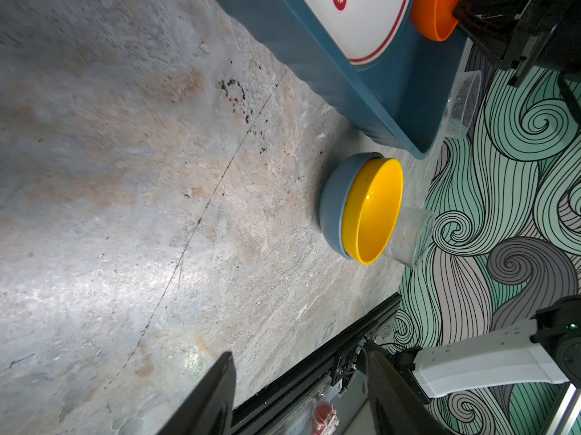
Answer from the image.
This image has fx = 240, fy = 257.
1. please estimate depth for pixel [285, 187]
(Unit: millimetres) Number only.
232
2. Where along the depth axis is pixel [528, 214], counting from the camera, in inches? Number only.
22.8
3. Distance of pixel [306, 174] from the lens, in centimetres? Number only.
25.0
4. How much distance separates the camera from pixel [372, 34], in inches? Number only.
7.8
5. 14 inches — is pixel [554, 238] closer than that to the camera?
Nope
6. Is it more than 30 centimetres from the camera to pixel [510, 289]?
Yep
